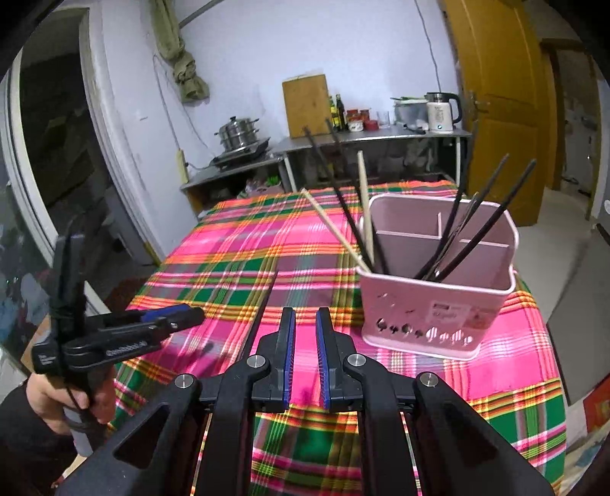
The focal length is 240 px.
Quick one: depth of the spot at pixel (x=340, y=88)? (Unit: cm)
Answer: 128
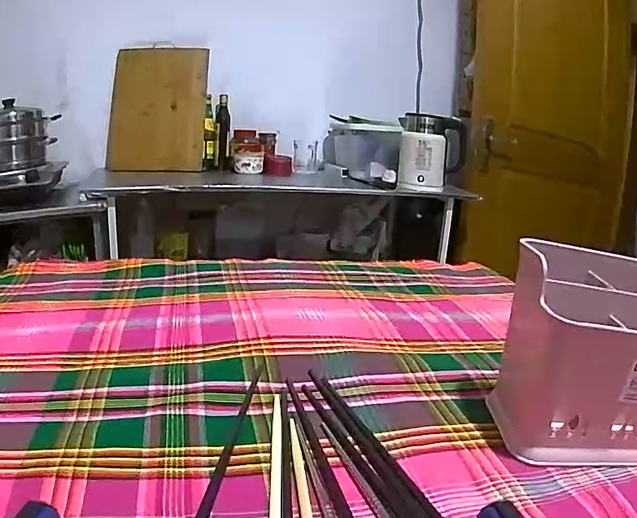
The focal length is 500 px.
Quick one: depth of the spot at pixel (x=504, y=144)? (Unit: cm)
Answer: 164
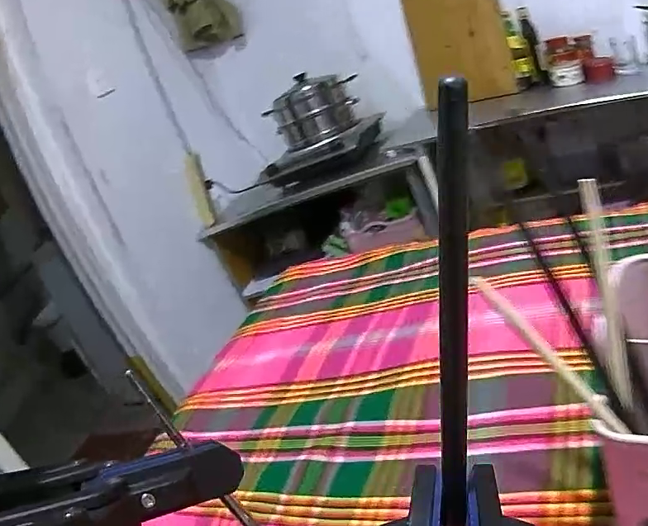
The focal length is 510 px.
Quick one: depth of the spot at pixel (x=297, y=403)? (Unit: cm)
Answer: 49
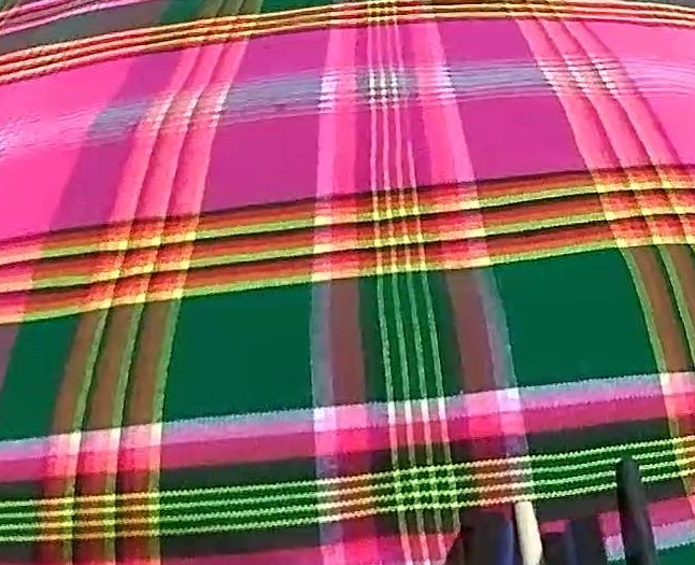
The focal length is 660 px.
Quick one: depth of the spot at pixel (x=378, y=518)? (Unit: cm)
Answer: 12
